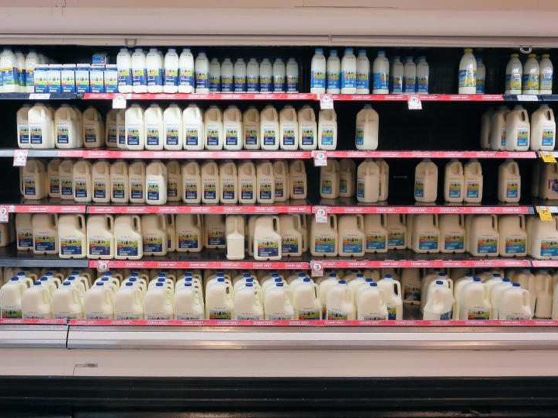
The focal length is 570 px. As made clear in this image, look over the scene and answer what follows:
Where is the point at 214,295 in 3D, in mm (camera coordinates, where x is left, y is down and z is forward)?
(375, 505, 3298)

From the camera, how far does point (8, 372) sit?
3.11 m

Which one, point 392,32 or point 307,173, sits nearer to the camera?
point 392,32

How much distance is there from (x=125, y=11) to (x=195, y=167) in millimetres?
964

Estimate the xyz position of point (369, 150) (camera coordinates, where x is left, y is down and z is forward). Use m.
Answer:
(-0.55, -0.36, 3.47)

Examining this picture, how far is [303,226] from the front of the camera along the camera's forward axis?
3.63 m

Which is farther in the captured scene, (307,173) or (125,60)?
(307,173)

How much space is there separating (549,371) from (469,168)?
1.25 m

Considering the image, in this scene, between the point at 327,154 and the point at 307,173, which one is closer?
the point at 327,154

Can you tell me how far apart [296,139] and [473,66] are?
112 cm

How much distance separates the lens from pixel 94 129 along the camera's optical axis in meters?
3.49

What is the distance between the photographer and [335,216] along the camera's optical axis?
141 inches

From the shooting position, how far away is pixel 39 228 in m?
3.47

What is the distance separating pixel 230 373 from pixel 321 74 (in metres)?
1.78

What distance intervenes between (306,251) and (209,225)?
0.64 meters

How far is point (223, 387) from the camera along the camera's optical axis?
3.11m

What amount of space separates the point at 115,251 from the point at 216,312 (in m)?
0.72

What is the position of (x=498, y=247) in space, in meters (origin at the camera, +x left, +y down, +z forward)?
(-1.37, 0.24, 3.58)

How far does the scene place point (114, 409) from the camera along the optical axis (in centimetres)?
306

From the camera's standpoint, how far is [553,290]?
3.60 meters

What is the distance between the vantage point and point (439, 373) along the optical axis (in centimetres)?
317
